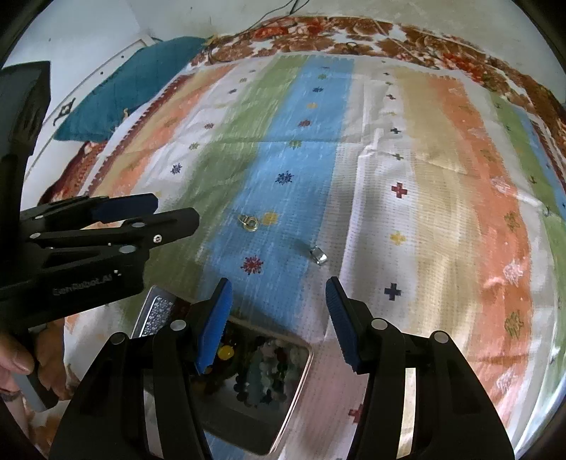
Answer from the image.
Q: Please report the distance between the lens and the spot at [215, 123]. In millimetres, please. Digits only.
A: 364
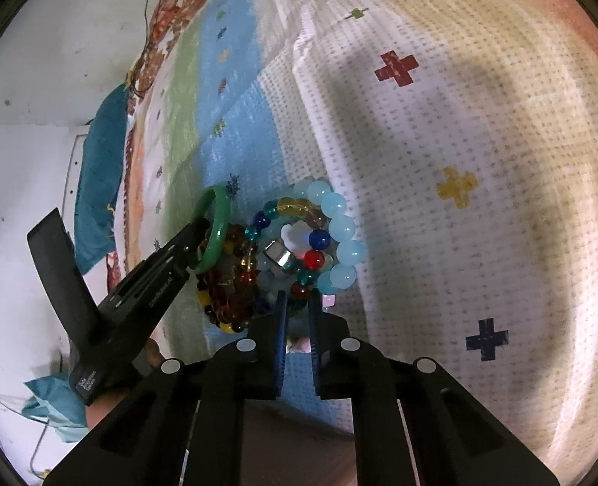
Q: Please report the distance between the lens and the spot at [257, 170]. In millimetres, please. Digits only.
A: 152
